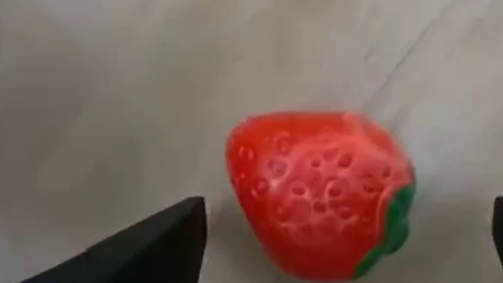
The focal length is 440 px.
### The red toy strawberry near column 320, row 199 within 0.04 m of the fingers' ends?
Yes

